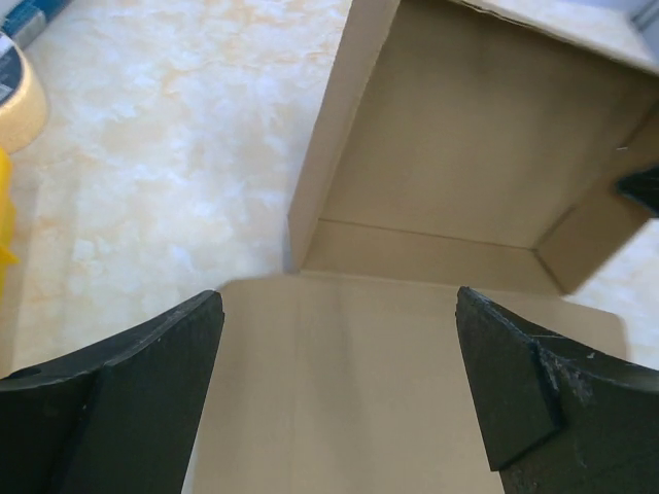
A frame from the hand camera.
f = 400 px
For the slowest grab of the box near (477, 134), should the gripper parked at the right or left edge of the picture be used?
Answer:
Left
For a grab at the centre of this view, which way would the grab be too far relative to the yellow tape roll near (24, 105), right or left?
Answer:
Right
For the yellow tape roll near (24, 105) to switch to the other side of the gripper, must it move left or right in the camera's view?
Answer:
Right
